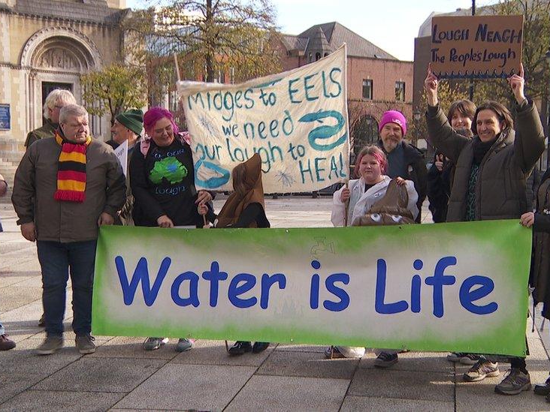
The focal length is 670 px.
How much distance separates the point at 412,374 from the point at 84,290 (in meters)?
2.64

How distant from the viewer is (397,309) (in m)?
4.38

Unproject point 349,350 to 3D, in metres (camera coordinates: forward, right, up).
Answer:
(5.08, 0.56, -1.10)

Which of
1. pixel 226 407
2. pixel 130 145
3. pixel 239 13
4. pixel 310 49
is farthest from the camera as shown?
pixel 310 49

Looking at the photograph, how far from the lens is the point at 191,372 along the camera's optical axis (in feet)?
15.8

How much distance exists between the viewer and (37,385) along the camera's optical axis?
15.0 ft

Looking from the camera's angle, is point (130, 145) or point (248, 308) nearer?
point (248, 308)

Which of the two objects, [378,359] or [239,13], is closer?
[378,359]

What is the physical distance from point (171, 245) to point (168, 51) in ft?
88.0

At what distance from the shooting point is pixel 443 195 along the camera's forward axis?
5399mm

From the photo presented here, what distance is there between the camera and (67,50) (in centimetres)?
3835

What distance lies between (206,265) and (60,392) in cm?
126

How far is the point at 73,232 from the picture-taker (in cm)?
525

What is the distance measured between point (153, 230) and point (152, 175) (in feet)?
2.03

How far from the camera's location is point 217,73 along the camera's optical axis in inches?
1257

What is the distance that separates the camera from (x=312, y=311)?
458 cm

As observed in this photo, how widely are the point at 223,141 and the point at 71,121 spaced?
1.16 metres

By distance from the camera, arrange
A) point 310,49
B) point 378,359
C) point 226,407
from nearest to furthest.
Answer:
point 226,407
point 378,359
point 310,49

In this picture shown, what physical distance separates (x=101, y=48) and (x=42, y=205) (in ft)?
115

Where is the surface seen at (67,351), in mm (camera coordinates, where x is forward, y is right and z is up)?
(5382, -1627, -1144)

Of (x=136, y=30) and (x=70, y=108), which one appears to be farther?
(x=136, y=30)

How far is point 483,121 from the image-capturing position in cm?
446

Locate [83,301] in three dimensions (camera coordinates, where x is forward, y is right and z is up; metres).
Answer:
(5.46, -1.52, -0.76)
